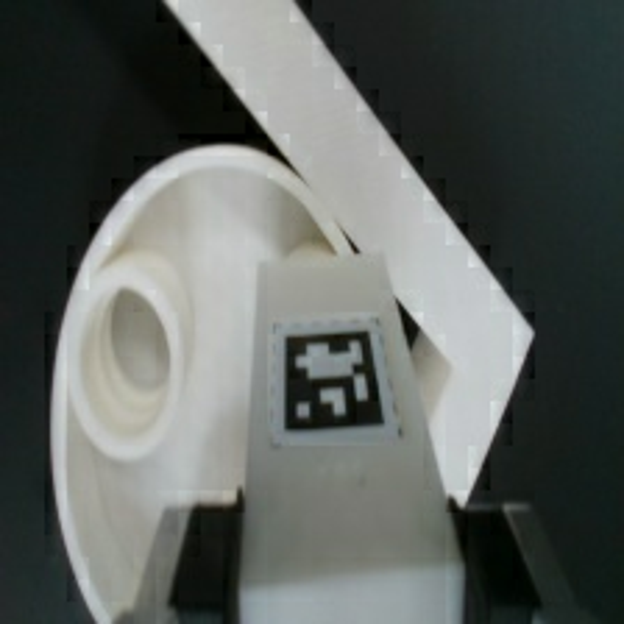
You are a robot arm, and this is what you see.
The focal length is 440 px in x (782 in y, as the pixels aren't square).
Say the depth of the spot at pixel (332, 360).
8.8 cm
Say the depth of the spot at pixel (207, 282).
15.4 cm
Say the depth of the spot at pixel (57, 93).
14.4 cm
